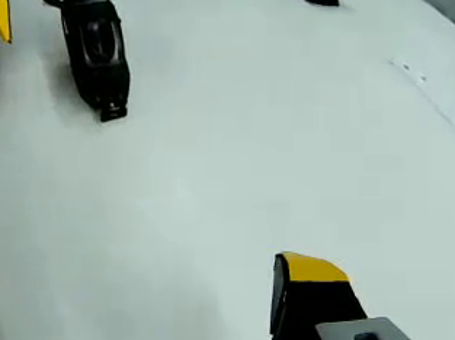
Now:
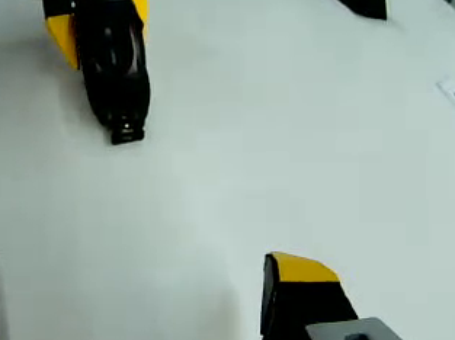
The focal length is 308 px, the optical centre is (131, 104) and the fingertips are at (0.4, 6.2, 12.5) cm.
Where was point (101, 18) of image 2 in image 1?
[87, 16]
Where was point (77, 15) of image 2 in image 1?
[65, 13]
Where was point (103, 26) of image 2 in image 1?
[90, 23]
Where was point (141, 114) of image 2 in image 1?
[124, 96]
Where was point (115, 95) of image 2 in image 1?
[99, 81]
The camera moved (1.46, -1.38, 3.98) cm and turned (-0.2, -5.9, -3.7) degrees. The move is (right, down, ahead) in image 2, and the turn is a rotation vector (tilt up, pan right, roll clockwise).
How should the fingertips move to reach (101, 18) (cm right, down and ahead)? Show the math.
Same point in image 1: (87, 16)
Lens distortion: small
With the camera's turn undone = (87, 16) rotated by (0.2, 5.9, 3.7) degrees = (125, 14)
Disparity in x = 125 - 101 = 24 px
Pixels from centre = 125 - 131 = -6 px
Depth = (focal length * move right - pixels from centre * move ahead) / disparity = (308 * 1.46 - (-6) * 3.98) / 24 = (449.68 - (-23.88)) / 24 = 473.56 / 24 = 19.7 cm
Right of the camera ≈ -2.0 cm
Down from the camera ≈ -5.7 cm
Offset = (right, down, depth) - fingertips = (-2.0, -5.7, 19.7) - (0.4, 6.2, 12.5) = (-2.4, -11.9, 7.2) cm
Would the fingertips close on that exact spot? no
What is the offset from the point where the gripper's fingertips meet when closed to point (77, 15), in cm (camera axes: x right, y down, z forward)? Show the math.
Same point in image 1: (65, 13)
Lens distortion: small
With the camera's turn undone = (65, 13) rotated by (0.2, 5.9, 3.7) degrees = (103, 10)
Disparity in x = 103 - 77 = 26 px
Pixels from centre = 103 - 131 = -28 px
Depth = (focal length * move right - pixels from centre * move ahead) / disparity = (308 * 1.46 - (-28) * 3.98) / 26 = (449.68 - (-111.44)) / 26 = 561.12 / 26 = 21.6 cm
Right of the camera ≈ -3.9 cm
Down from the camera ≈ -6.5 cm
Offset = (right, down, depth) - fingertips = (-3.9, -6.5, 21.6) - (0.4, 6.2, 12.5) = (-4.3, -12.7, 9.1) cm
Would the fingertips close on that exact spot? no
